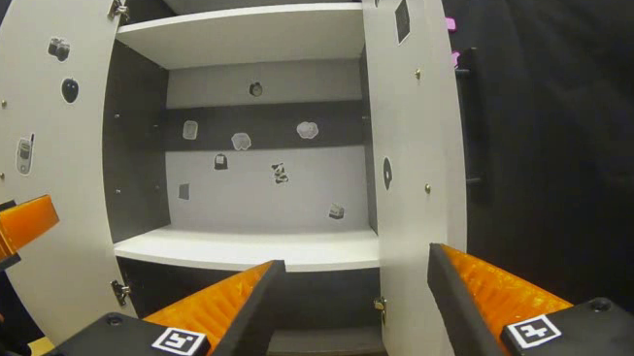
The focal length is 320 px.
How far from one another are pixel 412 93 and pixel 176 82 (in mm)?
650

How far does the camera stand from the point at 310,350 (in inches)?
22.46

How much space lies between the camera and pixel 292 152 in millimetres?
701

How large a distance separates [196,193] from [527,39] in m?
1.253

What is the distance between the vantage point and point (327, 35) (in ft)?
1.714

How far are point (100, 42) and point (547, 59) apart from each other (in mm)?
1295

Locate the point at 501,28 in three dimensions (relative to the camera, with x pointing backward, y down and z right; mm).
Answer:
(-856, -593, 671)

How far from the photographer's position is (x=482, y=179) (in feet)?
2.962

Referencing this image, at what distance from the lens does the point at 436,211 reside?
21.3cm

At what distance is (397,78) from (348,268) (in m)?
0.331

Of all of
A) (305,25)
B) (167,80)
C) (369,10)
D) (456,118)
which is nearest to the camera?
(456,118)

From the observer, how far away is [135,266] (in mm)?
543

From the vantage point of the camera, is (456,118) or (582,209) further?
(582,209)

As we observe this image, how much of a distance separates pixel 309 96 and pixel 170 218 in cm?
48.8

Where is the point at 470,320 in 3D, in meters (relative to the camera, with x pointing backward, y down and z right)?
(-0.086, 0.057, 0.048)

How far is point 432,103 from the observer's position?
0.662 ft

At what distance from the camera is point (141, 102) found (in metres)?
0.581

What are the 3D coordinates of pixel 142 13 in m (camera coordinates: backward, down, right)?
(-0.492, -0.367, -0.385)

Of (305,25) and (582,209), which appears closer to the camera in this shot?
(305,25)

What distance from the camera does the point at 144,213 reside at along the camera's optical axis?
0.607m

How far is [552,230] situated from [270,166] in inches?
39.76

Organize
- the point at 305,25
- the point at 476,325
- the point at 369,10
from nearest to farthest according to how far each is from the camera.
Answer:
the point at 476,325 → the point at 369,10 → the point at 305,25

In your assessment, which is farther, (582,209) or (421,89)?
(582,209)
